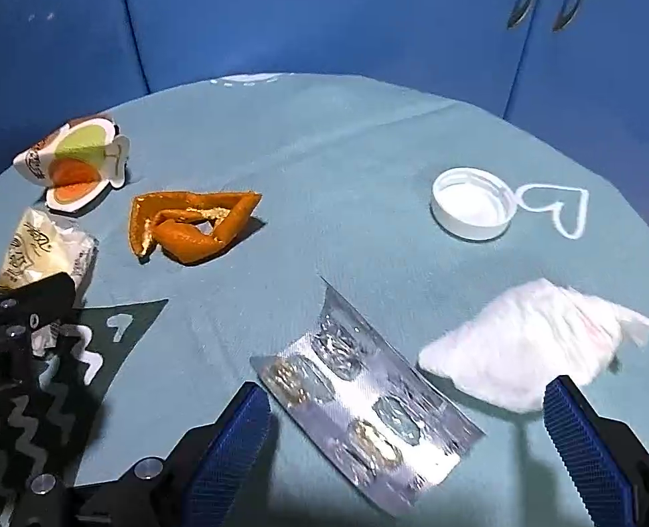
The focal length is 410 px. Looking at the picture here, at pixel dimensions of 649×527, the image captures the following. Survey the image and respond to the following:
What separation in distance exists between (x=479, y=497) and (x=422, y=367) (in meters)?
0.049

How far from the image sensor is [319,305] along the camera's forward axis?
0.164 m

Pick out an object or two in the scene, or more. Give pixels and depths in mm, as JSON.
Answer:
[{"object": "foil blister pack", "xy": [367, 408], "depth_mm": 135}, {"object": "crumpled white tissue", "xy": [531, 351], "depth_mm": 120}]

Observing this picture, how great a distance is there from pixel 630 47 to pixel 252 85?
1.515 ft

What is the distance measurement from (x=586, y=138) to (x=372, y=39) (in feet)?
1.253

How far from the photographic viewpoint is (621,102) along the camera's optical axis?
0.443 metres

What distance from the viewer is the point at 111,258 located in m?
0.187

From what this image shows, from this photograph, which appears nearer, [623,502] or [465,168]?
[623,502]

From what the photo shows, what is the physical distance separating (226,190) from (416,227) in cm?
9.8

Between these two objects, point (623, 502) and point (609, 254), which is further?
point (609, 254)

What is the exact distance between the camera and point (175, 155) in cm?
23.1

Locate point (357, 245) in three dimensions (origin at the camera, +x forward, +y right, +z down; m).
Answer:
(0.181, 0.015, -0.008)

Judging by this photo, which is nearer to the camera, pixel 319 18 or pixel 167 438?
pixel 167 438

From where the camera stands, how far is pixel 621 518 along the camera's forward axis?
0.052 m

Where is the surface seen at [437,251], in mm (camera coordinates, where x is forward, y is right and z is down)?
(176, 49, -5)

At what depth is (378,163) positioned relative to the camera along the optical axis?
0.701 ft

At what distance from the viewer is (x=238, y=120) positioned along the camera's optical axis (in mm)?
247

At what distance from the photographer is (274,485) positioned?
12.3cm
